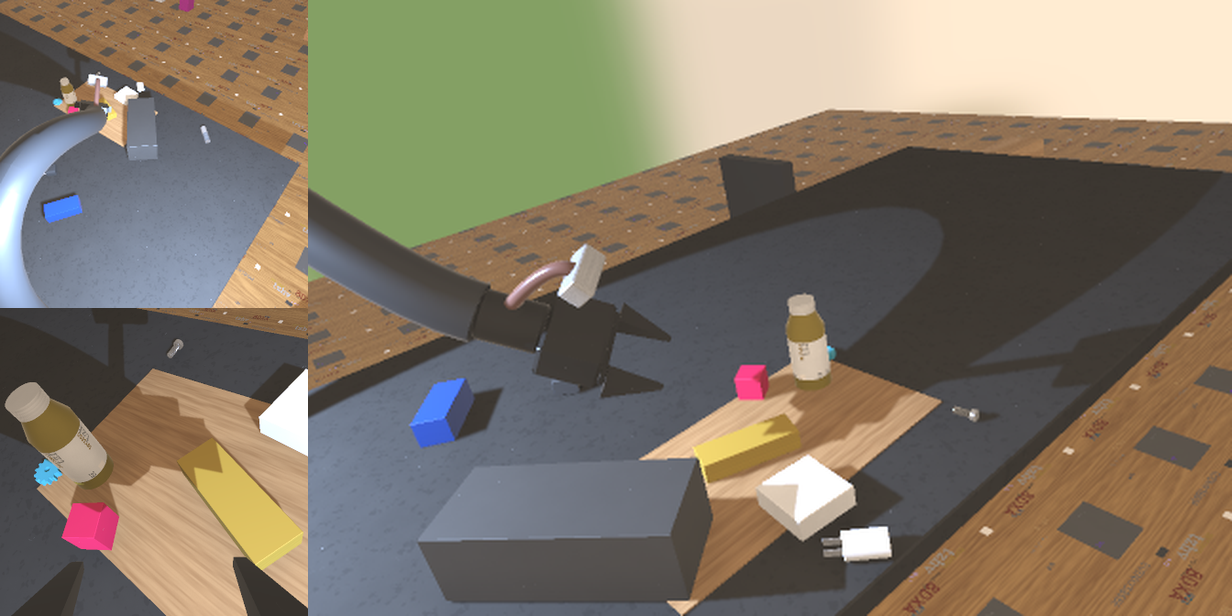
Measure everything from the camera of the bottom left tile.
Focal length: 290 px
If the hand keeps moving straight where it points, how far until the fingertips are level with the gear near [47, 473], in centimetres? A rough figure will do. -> ~20 cm
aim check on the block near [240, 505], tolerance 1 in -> no
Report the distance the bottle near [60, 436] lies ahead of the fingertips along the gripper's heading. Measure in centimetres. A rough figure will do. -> ~13 cm
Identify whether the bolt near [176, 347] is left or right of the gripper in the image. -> right
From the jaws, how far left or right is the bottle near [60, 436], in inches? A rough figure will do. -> left by 3 in
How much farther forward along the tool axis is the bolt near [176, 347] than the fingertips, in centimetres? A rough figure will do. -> ~30 cm
